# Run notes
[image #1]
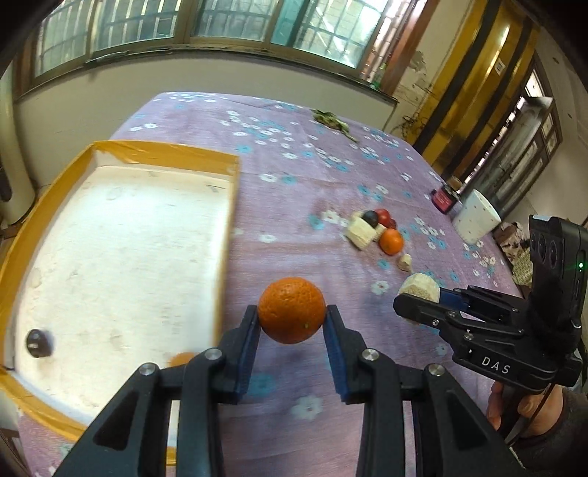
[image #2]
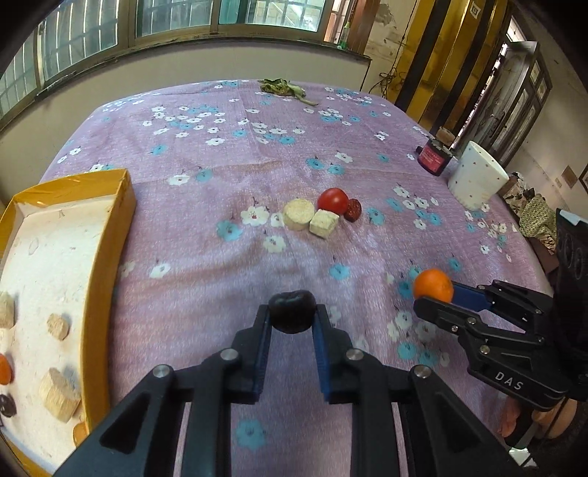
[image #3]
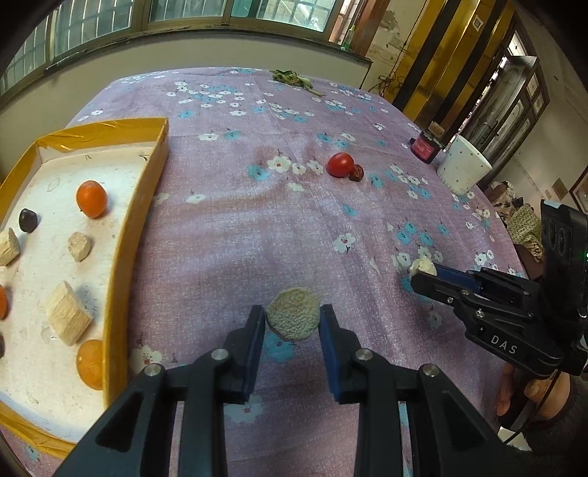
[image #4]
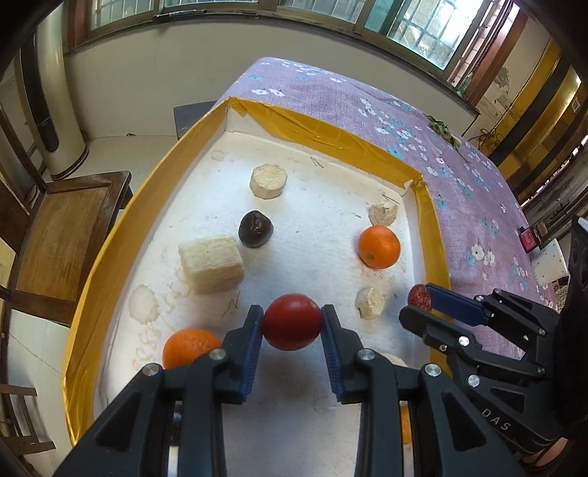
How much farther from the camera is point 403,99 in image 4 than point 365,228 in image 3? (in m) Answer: 0.717 metres
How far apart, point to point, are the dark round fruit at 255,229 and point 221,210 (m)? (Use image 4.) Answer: 0.041 metres
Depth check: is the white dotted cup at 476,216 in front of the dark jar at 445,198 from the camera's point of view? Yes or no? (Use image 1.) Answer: Yes
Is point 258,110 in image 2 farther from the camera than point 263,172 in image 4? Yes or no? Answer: Yes
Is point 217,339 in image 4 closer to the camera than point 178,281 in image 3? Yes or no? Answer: Yes
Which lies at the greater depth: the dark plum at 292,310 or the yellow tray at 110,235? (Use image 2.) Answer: The yellow tray
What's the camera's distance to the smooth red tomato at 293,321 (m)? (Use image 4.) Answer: 0.104 metres
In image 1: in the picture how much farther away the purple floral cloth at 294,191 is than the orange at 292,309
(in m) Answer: 0.210 metres
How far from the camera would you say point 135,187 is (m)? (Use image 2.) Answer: 0.211 metres
